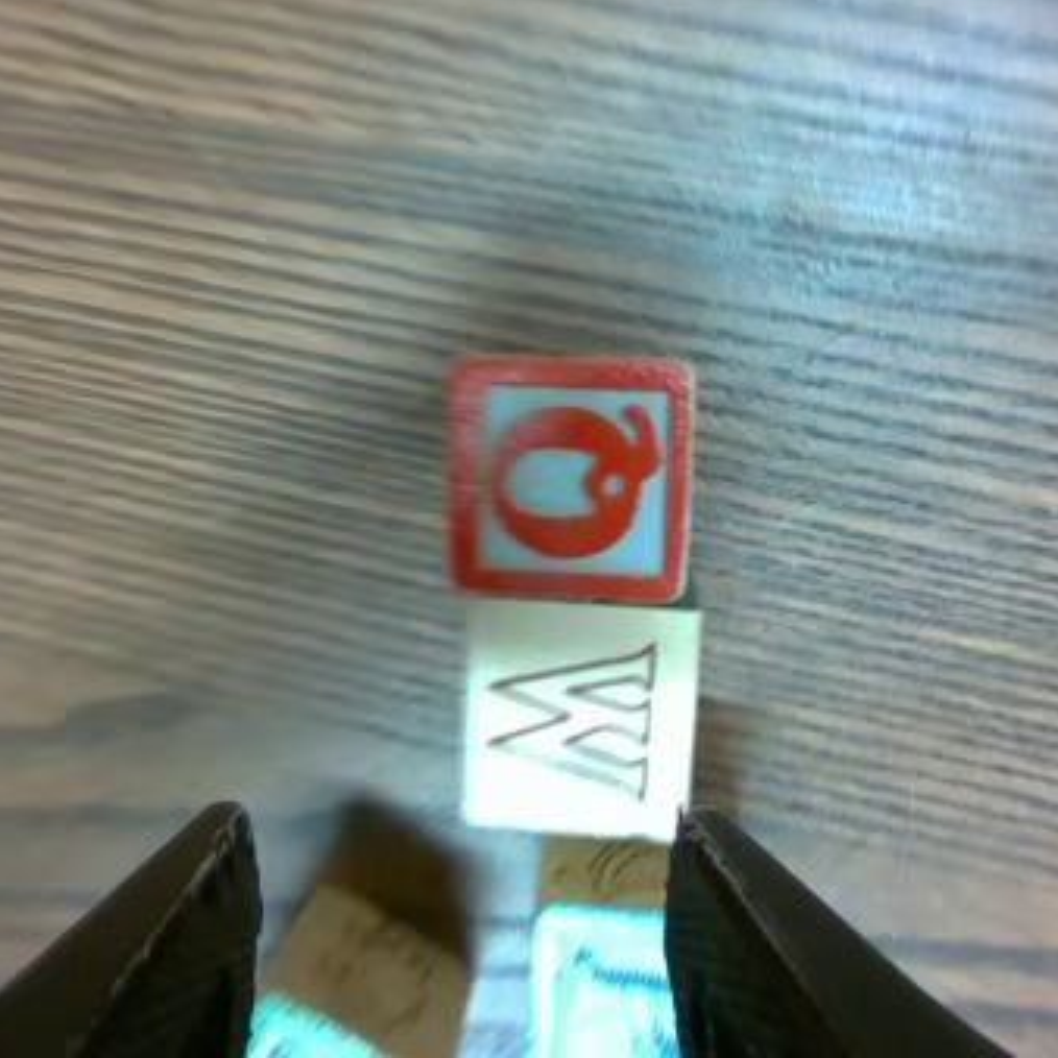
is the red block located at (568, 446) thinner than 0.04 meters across yes
